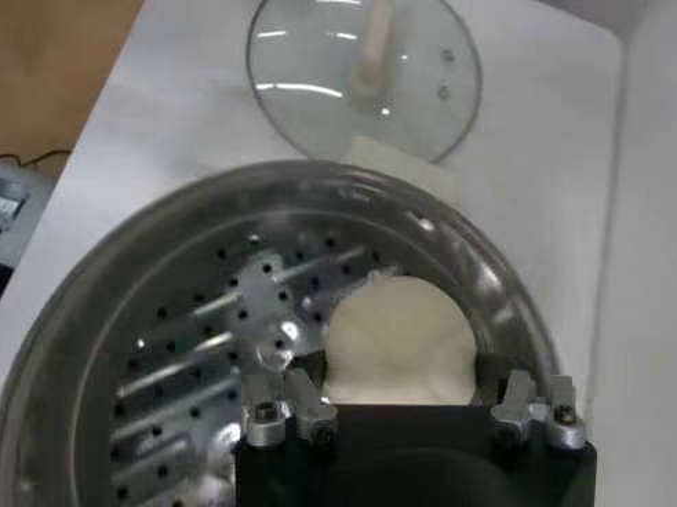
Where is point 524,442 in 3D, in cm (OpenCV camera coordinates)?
(6.1, 6.2, 14.3)

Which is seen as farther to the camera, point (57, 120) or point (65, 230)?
point (57, 120)

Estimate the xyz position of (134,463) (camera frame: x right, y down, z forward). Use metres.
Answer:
(-0.125, 0.130, 0.289)

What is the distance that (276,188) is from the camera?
11.68 inches

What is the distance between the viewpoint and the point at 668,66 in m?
0.508

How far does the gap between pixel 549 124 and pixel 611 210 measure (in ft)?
0.432

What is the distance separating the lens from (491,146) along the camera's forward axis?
53.0 cm

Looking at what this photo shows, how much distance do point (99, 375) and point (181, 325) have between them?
0.055 meters

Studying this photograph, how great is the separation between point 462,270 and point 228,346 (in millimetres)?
166

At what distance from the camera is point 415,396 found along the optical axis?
0.666ft

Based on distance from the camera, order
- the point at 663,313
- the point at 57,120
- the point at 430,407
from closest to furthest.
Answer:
the point at 430,407
the point at 663,313
the point at 57,120

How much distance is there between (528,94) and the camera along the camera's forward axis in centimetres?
55.3

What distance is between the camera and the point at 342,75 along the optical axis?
527 mm

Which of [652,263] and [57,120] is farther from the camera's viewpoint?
[57,120]

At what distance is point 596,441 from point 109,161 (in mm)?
588

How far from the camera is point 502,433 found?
0.468ft

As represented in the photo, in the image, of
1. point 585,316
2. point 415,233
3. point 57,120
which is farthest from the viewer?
point 57,120

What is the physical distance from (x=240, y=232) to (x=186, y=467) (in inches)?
6.15

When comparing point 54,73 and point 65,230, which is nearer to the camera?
point 65,230

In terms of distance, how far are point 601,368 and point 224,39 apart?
0.565 meters

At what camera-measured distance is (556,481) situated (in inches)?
4.99

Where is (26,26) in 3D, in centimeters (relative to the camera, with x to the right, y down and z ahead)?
(-82.3, -60.2, 127.3)

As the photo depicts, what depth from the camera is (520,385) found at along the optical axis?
169mm
